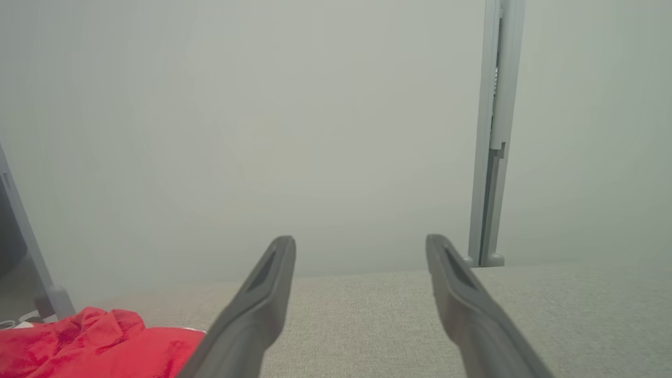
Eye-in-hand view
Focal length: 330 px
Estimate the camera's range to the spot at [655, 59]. I'd estimate 599 millimeters.
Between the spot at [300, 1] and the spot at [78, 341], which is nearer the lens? The spot at [78, 341] is in front.
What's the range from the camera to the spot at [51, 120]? Depth: 641 millimeters.
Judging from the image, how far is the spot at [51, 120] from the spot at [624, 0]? 1090 millimeters or so.
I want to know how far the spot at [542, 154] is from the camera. It's about 651 millimeters away.
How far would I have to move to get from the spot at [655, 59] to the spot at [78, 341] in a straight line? ~1015 millimeters
